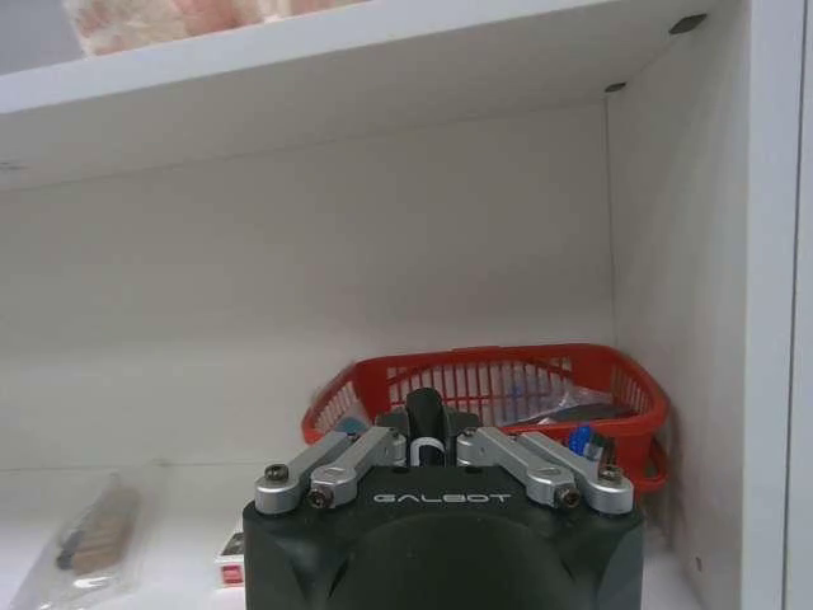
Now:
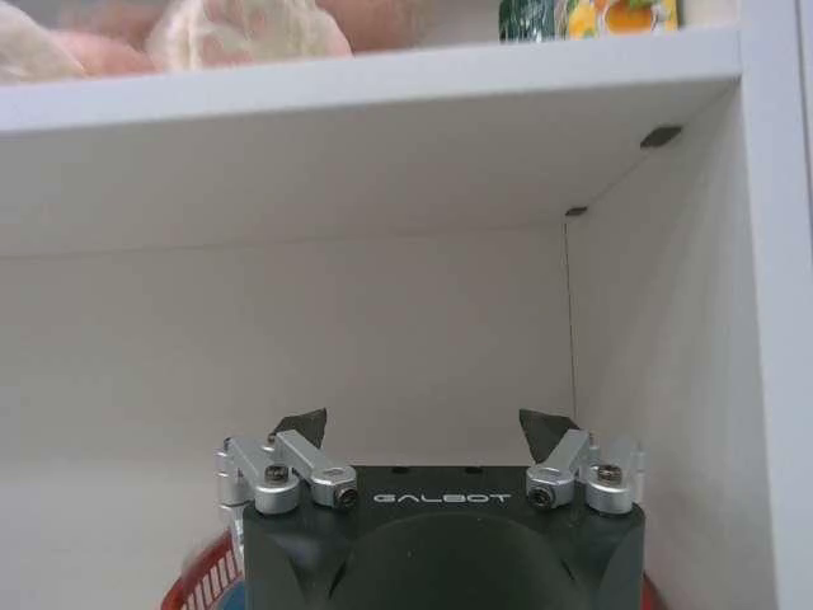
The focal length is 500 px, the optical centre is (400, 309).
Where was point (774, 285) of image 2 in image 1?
[762, 160]
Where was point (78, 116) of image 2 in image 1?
[204, 70]
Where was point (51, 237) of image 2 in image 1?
[152, 157]
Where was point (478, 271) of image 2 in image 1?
[523, 152]
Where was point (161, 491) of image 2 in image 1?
[269, 359]
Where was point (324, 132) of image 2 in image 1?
[393, 58]
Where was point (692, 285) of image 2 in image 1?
[705, 160]
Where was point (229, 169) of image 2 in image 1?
[311, 92]
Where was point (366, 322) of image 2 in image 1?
[424, 207]
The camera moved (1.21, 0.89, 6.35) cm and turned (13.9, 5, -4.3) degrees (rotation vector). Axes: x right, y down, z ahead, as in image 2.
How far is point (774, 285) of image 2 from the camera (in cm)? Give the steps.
Match in image 1: (762, 160)
Lens distortion: small
With the camera's turn undone = (762, 160) rotated by (-13.9, -5, 4.3) degrees = (694, 313)
Parallax in x = 694 − 774 = -80 px
Pixels from centre = 694 − 400 = 294 px
Depth = (focal length × move right − pixels from centre × move ahead) ÷ parallax = (500 × 1.21 − 294 × 6.35) ÷ (-80) = (605 − 1866.9) ÷ (-80) = -1261.9 ÷ (-80) = 15.8 cm
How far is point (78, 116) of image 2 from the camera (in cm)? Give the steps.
Match in image 1: (204, 70)
Lens distortion: small
With the camera's turn undone = (204, 70) rotated by (-13.9, -5, 4.3) degrees = (184, 186)
Parallax in x = 184 − 78 = 106 px
Pixels from centre = 184 − 400 = -216 px
Depth = (focal length × move right − pixels from centre × move ahead) ÷ parallax = (500 × 1.21 − (-216) × 6.35) ÷ 106 = (605 − (-1371.6)) ÷ 106 = 1976.6 ÷ 106 = 18.6 cm
